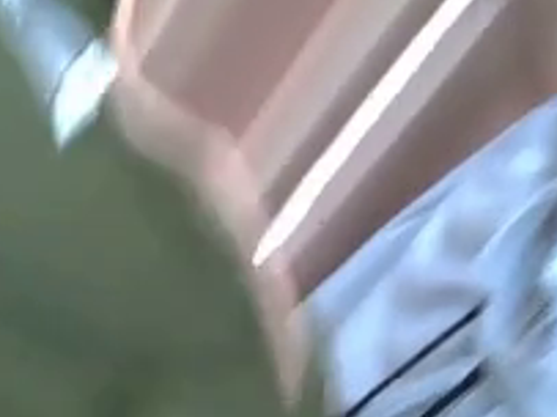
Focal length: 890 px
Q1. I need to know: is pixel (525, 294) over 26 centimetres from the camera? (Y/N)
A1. Y.

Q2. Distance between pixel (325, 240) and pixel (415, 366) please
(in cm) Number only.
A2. 35

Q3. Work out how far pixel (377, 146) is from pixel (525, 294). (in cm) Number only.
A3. 33

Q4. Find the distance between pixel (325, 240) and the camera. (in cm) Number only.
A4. 84

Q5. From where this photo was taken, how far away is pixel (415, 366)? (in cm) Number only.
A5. 49

